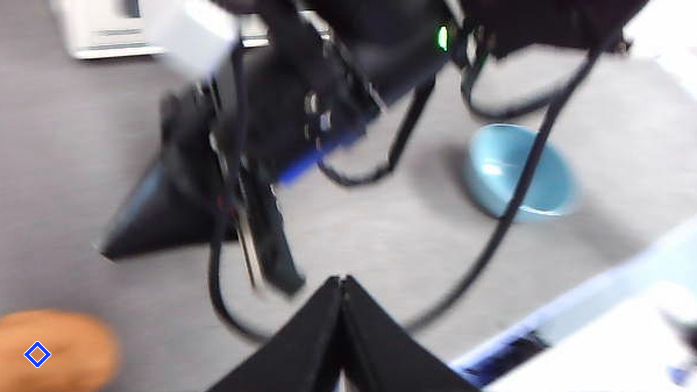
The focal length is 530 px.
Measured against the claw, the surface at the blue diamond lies left.
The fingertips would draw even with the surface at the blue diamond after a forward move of 0.185 m.
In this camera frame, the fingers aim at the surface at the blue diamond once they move down.
